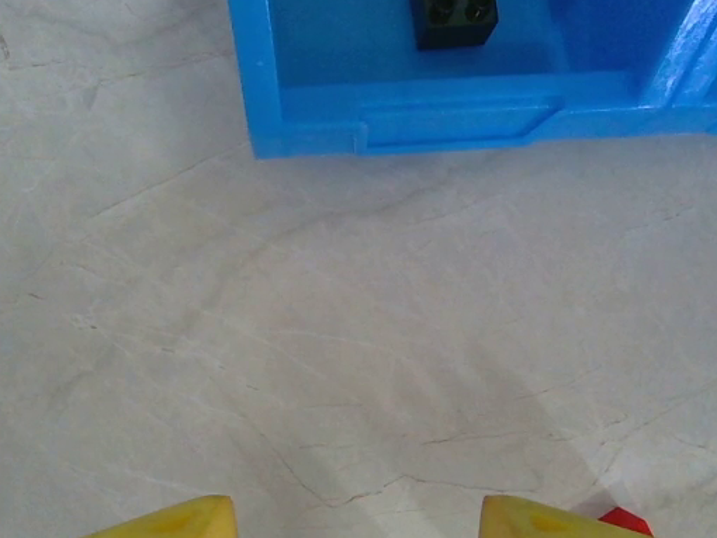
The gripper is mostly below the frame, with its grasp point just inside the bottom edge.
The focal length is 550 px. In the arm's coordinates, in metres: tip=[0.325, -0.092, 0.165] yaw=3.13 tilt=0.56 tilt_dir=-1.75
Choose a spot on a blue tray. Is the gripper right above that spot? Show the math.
Blue tray: at (588, 56)
Spot straight below the gripper: (319, 432)
Gap right in the picture ≈ 0.112 m
Gap up in the picture ≈ 0.158 m
Picture right, in the arm's axes = (cos(yaw), sin(yaw)) = (cos(3.13), sin(3.13)) = (-1.000, 0.012)
Picture up, in the arm's axes = (-sin(yaw), cos(yaw)) = (-0.012, -1.000)
Move = gap right · picture right + gap up · picture up = 0.112 · (-1.000, 0.012) + 0.158 · (-0.012, -1.000) = (-0.114, -0.157) m
Goal = tip + move = (0.325, -0.092) + (-0.114, -0.157) = (0.211, -0.249) m
Length of the move = √((-0.114)² + (-0.157)²) = 0.194 m
Lined up (within 0.02 m)? 0.194 ≥ 0.02, so no
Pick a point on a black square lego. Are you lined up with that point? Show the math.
Black square lego: at (453, 10)
Spot straight below the gripper: (319, 432)
Gap right in the picture ≈ 0.055 m
Gap up in the picture ≈ 0.178 m
Picture right, in the arm's axes = (cos(yaw), sin(yaw)) = (cos(3.13), sin(3.13)) = (-1.000, 0.012)
Picture up, in the arm's axes = (-sin(yaw), cos(yaw)) = (-0.012, -1.000)
Move = gap right · picture right + gap up · picture up = 0.055 · (-1.000, 0.012) + 0.178 · (-0.012, -1.000) = (-0.057, -0.177) m
Goal = tip + move = (0.325, -0.092) + (-0.057, -0.177) = (0.268, -0.269) m
Length of the move = √((-0.057)² + (-0.177)²) = 0.186 m
Lined up (within 0.02 m)? 0.186 ≥ 0.02, so no
